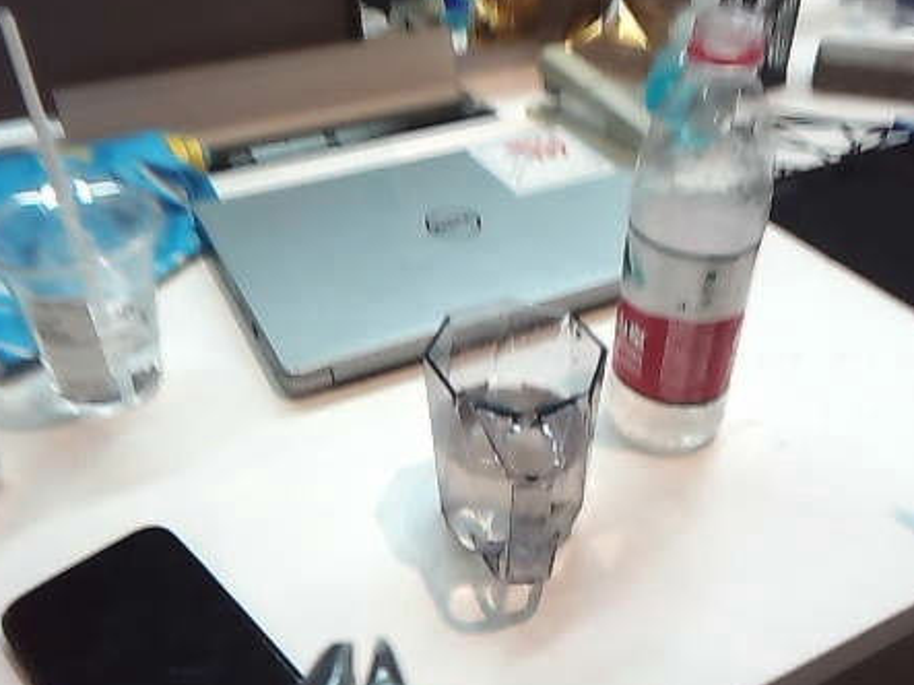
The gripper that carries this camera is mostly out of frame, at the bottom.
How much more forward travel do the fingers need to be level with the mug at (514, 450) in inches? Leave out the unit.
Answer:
9.3
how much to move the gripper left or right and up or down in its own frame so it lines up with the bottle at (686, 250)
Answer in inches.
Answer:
right by 4.5, down by 4.2
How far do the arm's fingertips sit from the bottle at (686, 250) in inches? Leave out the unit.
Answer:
14.3
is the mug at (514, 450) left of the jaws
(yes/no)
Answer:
No.
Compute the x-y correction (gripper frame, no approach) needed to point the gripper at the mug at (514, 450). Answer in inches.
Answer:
right by 1.3, down by 6.0
